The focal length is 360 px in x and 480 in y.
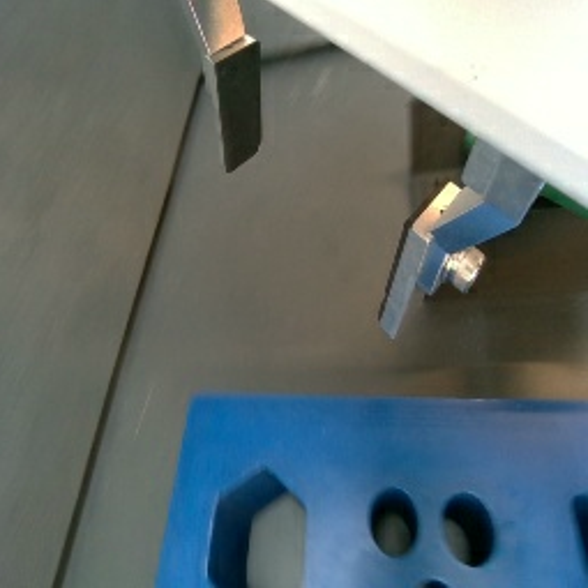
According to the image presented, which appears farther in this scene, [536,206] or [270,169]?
[270,169]

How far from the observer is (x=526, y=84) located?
0.207 ft

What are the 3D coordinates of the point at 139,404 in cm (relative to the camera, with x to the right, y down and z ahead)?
(-10.4, 5.6, 24.1)

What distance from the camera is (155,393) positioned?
0.242m

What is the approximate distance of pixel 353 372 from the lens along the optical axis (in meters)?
0.219

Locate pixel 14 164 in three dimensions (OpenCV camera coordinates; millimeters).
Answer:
(-194, -67, 244)

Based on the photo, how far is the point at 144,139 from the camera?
317 mm

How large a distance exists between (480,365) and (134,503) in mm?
211

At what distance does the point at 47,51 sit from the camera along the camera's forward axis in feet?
0.923

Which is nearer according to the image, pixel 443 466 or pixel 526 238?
pixel 443 466

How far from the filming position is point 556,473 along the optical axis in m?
0.134

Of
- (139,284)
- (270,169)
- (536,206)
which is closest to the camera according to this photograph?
(536,206)

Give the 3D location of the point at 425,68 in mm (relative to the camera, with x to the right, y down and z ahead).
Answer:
(26, -34, 73)

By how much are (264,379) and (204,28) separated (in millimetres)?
154

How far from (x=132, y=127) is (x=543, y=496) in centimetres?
33.7

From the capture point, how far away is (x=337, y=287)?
247mm

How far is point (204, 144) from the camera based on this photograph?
344 mm

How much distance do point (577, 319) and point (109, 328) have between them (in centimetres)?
29.6

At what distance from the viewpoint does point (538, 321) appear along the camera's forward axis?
209 millimetres

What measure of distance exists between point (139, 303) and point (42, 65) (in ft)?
0.522

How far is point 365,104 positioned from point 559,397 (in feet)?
0.732

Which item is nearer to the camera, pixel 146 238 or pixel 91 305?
pixel 91 305

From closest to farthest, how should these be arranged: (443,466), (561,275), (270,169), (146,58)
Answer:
(443,466) → (561,275) → (270,169) → (146,58)
